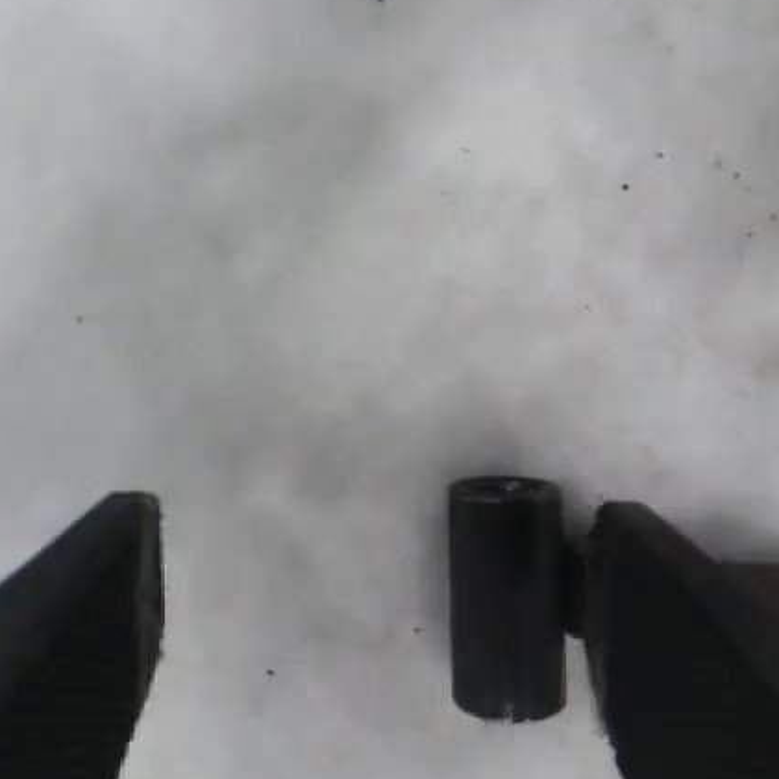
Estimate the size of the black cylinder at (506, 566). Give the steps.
True size ≈ 3.7 cm
Edge pixels: (505, 477), (508, 720)
Apparent size = √((508 - 505)² + (720 - 477)²) = 243 px
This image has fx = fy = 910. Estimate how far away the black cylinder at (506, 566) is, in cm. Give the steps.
Depth = focal length × true size / apparent size = 910 × 3.7 / 243 = 13.9 cm
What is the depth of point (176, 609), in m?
0.148
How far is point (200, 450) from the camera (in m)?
0.148
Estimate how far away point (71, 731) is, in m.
0.088
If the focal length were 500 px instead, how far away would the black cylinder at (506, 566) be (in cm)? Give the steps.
Depth = focal length × true size / apparent size = 500 × 3.7 / 243 = 7.6 cm
